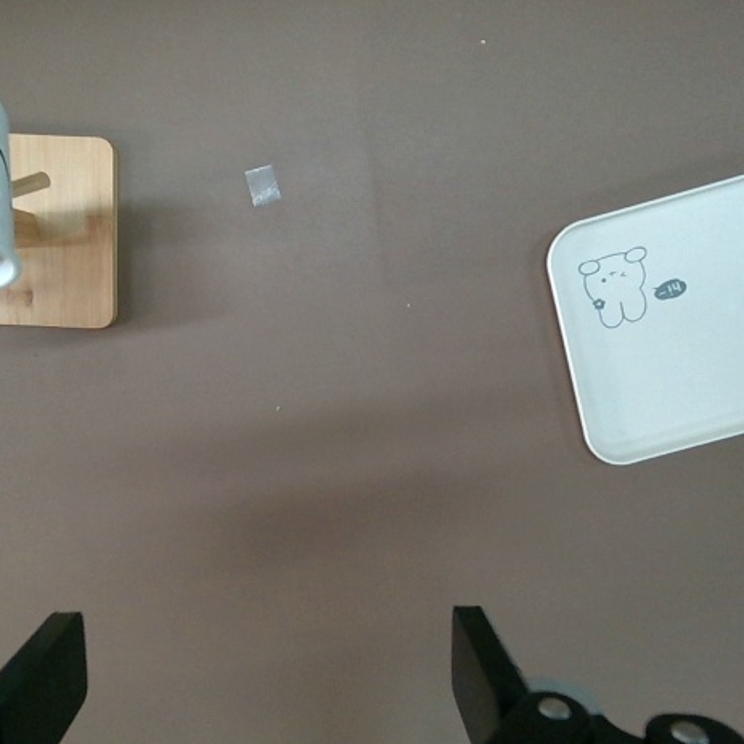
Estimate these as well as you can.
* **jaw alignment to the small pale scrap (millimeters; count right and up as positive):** (-32, 206)
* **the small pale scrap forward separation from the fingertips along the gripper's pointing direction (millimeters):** 386
